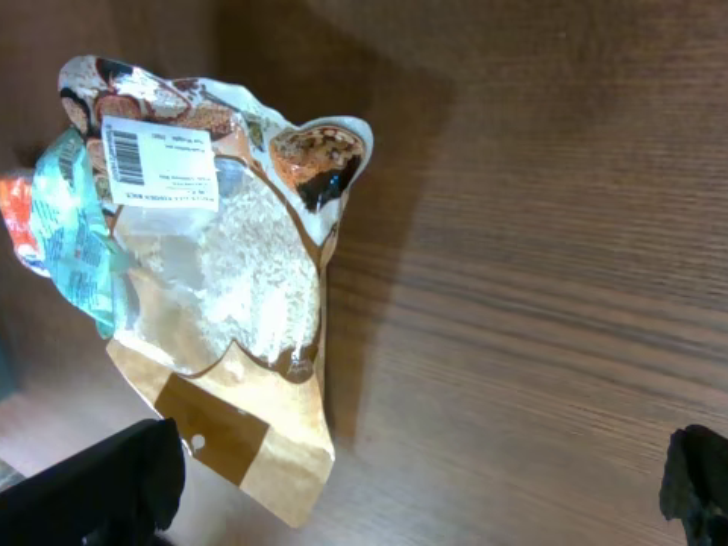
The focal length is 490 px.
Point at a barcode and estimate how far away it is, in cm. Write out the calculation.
Position in the image: (125, 150)
Edges: (121, 132), (129, 183)
Size in the image = sqrt((129 - 121)**2 + (183 - 132)**2) = 52 px
True size ~ 2.2 cm
Depth = focal length * true size / size in the image = 490 * 2.2 / 52 = 20.7 cm
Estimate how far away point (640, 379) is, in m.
0.176
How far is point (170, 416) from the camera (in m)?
0.292
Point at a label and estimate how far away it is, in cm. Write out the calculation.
Position in the image: (158, 153)
Edges: (106, 161), (212, 166)
Size in the image = sqrt((212 - 106)**2 + (166 - 161)**2) = 106 px
True size ~ 4.8 cm
Depth = focal length * true size / size in the image = 490 * 4.8 / 106 = 22.2 cm
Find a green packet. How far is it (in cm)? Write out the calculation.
Position in the image: (84, 258)
Edges: (44, 152), (113, 333)
Size in the image = sqrt((113 - 44)**2 + (333 - 152)**2) = 194 px
True size ~ 11.1 cm
Depth = focal length * true size / size in the image = 490 * 11.1 / 194 = 28.0 cm
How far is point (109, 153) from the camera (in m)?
0.217
